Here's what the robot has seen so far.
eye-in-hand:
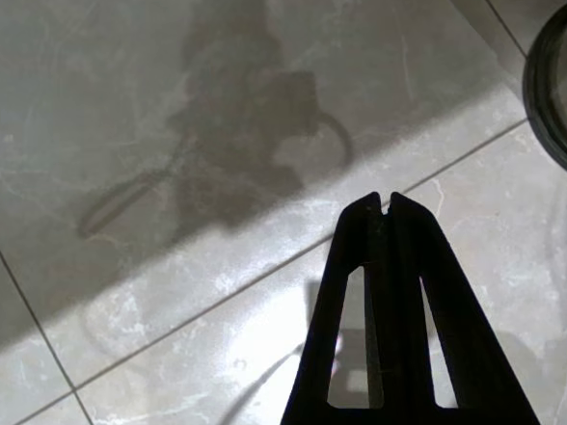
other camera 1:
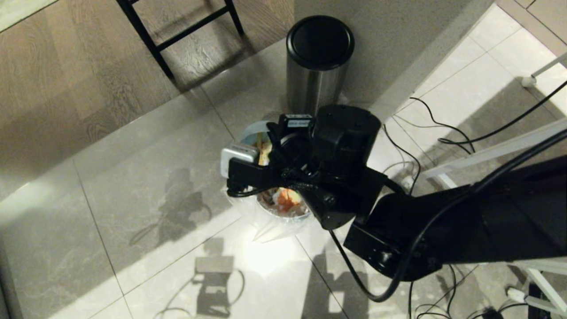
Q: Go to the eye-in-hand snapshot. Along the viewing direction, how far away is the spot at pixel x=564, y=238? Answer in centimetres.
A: The depth is 67.5 centimeters.
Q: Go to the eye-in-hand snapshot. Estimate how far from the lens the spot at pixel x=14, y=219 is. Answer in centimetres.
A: Roughly 73.2 centimeters from the viewpoint.
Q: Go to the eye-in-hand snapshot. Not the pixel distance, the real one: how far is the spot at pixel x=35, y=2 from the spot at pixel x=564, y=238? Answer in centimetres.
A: Looks like 67.2 centimeters.
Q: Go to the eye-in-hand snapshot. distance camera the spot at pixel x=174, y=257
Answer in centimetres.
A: Approximately 70.9 centimeters.
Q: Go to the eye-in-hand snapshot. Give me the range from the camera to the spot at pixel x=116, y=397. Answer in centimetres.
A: Around 68.8 centimeters.
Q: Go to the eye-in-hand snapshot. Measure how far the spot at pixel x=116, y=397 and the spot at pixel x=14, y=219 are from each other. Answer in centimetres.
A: Around 23.2 centimeters, point to point.
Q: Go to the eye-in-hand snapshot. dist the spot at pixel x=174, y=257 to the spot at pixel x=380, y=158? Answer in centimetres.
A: Just about 25.7 centimeters.
